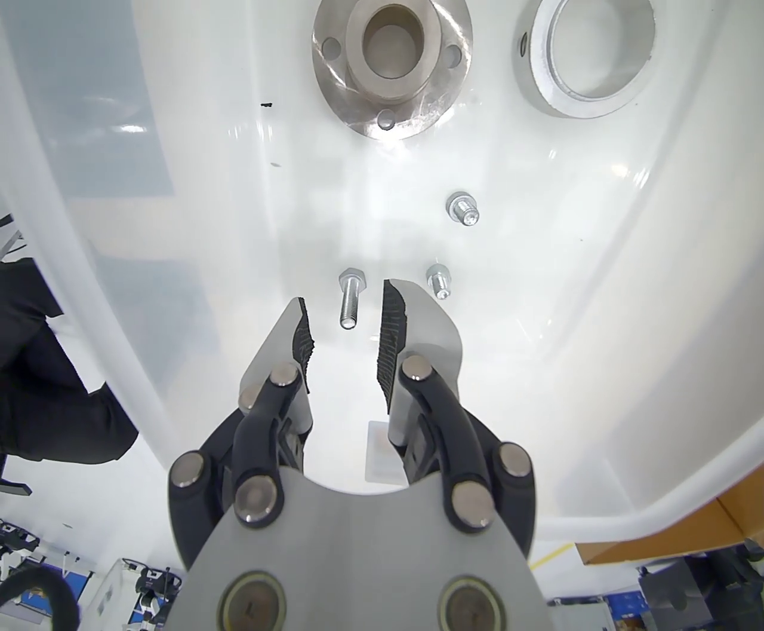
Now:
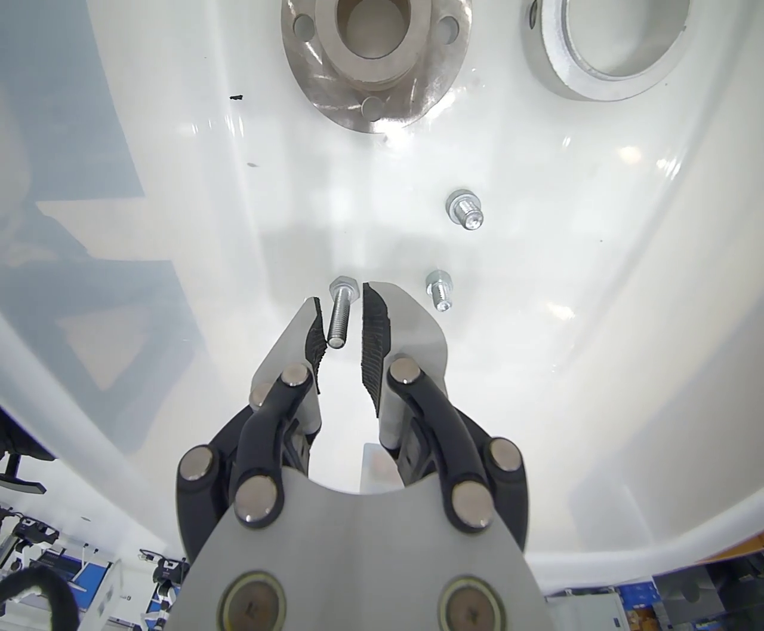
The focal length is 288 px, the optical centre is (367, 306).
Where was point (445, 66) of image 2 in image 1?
[449, 86]
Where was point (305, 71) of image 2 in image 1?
[330, 85]
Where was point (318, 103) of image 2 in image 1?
[340, 113]
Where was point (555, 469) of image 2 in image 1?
[543, 459]
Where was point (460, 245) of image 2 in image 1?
[457, 241]
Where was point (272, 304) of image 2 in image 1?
[281, 296]
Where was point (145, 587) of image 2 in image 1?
[127, 597]
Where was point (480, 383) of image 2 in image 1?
[473, 372]
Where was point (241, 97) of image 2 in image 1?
[271, 104]
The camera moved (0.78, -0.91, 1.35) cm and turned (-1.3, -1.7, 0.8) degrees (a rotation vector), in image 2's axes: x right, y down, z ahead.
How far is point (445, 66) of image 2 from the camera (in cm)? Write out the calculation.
Same point in image 1: (449, 86)
Lens distortion: too large to triangulate
Depth by eye ≈ 8.2 cm
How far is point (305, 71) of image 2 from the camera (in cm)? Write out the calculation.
Same point in image 1: (330, 85)
Lens distortion: too large to triangulate
Depth by eye ≈ 8.5 cm
